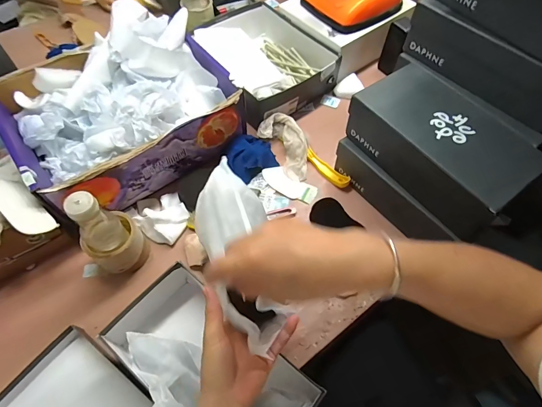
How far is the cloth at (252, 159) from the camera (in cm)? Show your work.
Opposite edges: (229, 167), (270, 143)
True span ≈ 10.2 cm
Span in pixels = √((270 - 229)² + (167 - 143)²) = 48 px
Focal length ≈ 330 px
Depth = focal length · true span / span in pixels = 330 · 10.2 / 48 = 70.1 cm
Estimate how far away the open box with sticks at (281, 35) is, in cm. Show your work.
Opposite edges: (242, 7), (293, 116)
True span ≈ 29.3 cm
Span in pixels = √((293 - 242)² + (116 - 7)²) = 120 px
Depth = focal length · true span / span in pixels = 330 · 29.3 / 120 = 80.6 cm
